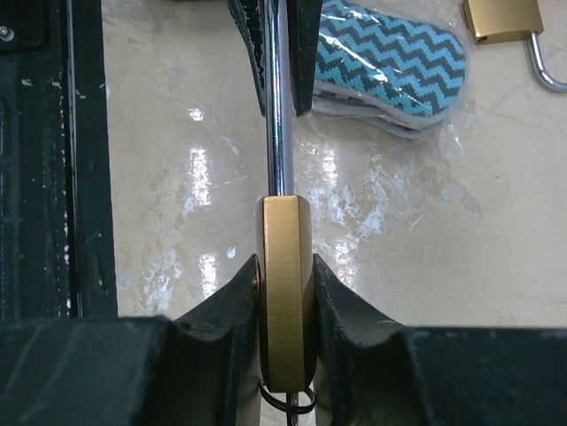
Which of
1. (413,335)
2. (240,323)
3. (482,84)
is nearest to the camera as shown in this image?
(413,335)

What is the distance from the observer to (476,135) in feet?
1.071

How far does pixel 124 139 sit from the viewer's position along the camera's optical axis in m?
0.333

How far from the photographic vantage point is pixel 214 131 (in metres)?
0.332

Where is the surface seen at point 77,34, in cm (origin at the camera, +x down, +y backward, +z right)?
(-18.8, -35.1, -21.7)

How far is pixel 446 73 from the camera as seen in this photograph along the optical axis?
27.5cm

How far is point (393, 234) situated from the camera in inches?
12.37

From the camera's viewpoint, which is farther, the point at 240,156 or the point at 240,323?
the point at 240,156

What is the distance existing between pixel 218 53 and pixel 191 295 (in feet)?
0.768

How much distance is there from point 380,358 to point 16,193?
1.293ft

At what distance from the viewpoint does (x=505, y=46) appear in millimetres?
339

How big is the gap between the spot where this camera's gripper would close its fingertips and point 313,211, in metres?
0.173

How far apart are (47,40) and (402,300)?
1.397 feet

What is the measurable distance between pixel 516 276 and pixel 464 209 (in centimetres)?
7.4

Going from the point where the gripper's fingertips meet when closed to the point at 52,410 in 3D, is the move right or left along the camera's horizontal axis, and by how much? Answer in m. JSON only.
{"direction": "left", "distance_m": 0.019}

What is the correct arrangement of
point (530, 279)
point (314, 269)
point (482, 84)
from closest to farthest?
point (314, 269), point (530, 279), point (482, 84)

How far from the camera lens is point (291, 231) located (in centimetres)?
9.5

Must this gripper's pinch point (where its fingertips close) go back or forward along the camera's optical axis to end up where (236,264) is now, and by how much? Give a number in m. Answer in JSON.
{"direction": "forward", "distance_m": 0.164}

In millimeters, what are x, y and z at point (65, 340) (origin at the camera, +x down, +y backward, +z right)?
(12, -33, -21)

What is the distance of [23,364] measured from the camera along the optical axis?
3.1 cm

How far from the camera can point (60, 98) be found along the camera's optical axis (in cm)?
33.7

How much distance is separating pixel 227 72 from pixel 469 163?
0.248 metres

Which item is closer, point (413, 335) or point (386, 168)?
point (413, 335)

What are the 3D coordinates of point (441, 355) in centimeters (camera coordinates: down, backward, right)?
(1.3, -3.2, 1.4)

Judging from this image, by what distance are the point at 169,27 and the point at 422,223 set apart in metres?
0.314

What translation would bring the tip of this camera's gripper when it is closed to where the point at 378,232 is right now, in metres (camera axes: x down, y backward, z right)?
(-0.005, -0.165, 0.081)

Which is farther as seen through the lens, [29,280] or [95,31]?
[95,31]
